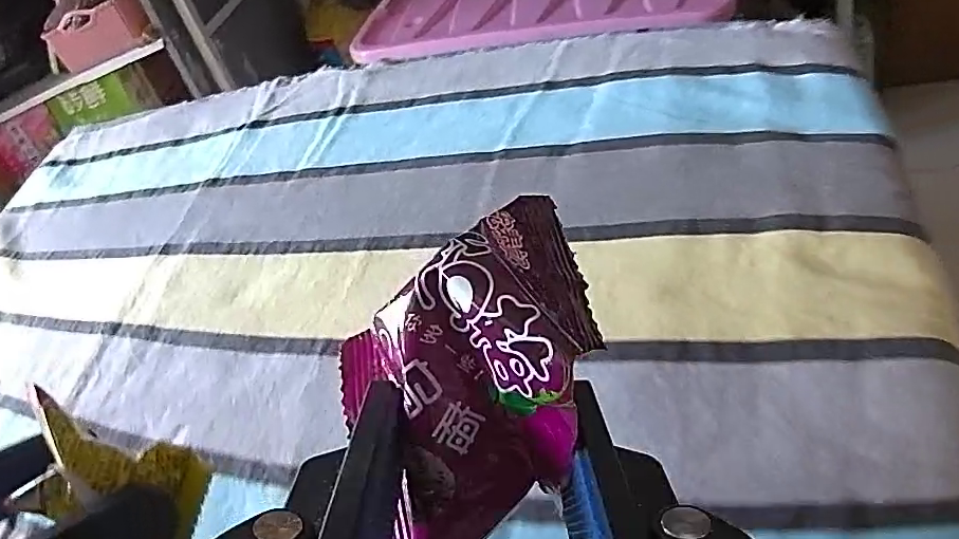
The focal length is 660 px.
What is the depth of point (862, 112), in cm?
23.3
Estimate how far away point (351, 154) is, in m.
0.314
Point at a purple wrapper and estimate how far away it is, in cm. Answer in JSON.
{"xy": [477, 376], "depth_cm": 10.5}
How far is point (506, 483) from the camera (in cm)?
11.1
